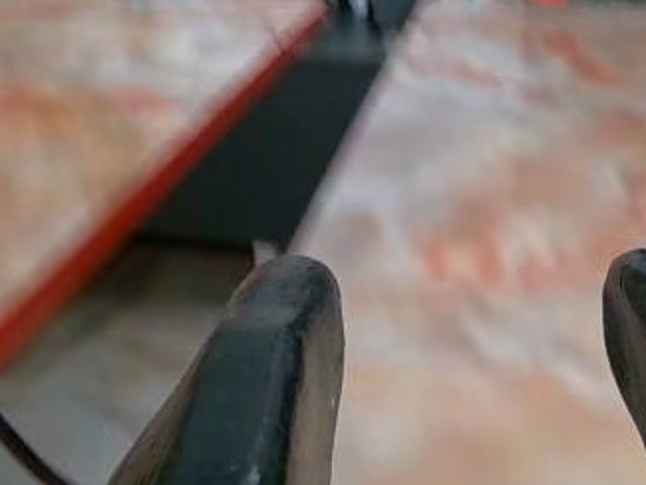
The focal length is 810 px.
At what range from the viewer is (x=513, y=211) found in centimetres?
39.0

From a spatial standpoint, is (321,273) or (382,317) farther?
(382,317)

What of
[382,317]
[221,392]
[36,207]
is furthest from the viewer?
[36,207]

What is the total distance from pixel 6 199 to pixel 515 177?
0.262m

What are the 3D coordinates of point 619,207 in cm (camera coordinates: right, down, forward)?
(14.8, -1.7, 39.1)

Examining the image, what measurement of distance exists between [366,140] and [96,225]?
0.167 m

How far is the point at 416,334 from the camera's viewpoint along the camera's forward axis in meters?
0.302

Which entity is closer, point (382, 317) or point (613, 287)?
point (613, 287)

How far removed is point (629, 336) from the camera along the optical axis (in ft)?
0.304

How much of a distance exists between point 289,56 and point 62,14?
0.264 m

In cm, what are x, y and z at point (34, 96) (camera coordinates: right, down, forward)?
(-19.4, -9.9, 56.0)

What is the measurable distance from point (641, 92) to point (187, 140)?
317 mm

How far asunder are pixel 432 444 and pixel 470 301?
85 millimetres

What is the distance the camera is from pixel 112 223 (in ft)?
1.342

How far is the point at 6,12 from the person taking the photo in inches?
33.55

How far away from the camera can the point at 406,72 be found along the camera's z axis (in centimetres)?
60.6

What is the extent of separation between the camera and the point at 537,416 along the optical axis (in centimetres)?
25.9

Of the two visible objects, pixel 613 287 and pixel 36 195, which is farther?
pixel 36 195

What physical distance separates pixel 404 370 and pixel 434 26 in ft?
1.815

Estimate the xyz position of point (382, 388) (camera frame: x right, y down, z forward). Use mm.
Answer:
(21, 50, 275)

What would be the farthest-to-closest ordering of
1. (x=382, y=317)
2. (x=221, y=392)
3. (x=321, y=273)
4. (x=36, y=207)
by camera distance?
(x=36, y=207), (x=382, y=317), (x=321, y=273), (x=221, y=392)

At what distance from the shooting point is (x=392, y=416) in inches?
10.34

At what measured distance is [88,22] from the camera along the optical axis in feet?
2.633
